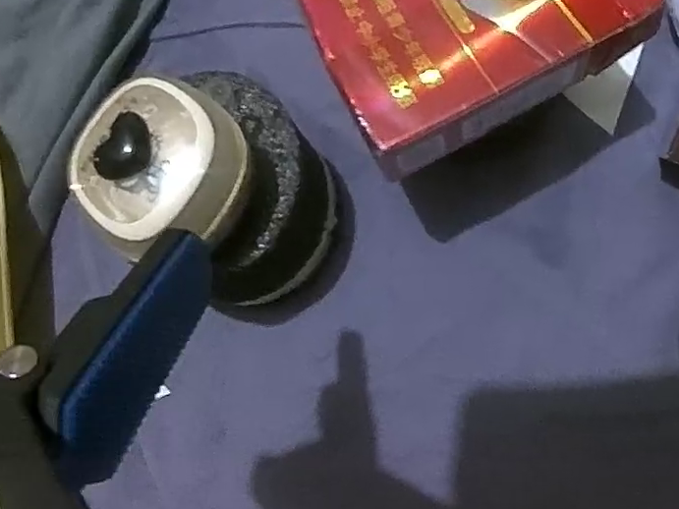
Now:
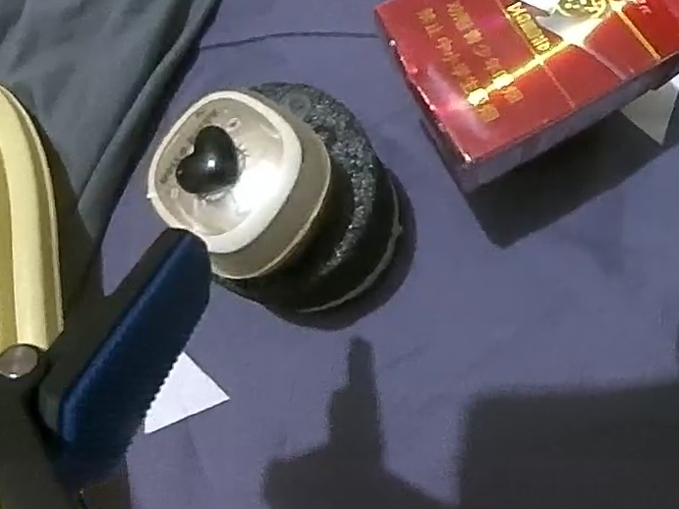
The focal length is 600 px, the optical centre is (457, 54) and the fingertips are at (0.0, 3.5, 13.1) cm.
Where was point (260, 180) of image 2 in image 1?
[173, 167]
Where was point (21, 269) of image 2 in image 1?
out of view
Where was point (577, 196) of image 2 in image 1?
[521, 187]
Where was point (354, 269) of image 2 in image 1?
[281, 261]
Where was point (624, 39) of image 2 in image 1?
[554, 21]
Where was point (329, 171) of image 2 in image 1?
[246, 158]
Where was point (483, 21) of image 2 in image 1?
[406, 3]
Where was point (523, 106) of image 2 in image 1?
[442, 91]
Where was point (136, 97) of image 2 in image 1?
[85, 90]
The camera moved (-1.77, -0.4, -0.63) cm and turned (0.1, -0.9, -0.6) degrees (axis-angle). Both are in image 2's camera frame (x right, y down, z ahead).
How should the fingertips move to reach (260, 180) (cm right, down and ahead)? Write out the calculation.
In image 1: (173, 167)
Lens distortion: too large to triangulate
Depth ≈ 13.3 cm
Right of the camera ≈ -4.6 cm
Down from the camera ≈ 3.0 cm
From the fingertips = (right, down, depth) − fingertips = (-4.6, 3.0, 13.3) − (0.0, 3.5, 13.1) = (-4.6, -0.5, 0.2) cm
Between the fingers? maybe
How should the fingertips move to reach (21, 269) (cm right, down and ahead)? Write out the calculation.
In image 1: out of view, so can't triangulate
Depth ≈ 15.9 cm
Right of the camera ≈ -15.3 cm
Down from the camera ≈ 7.6 cm
From the fingertips = (right, down, depth) − fingertips = (-15.3, 7.6, 15.9) − (0.0, 3.5, 13.1) = (-15.3, 4.1, 2.8) cm
Between the fingers? no
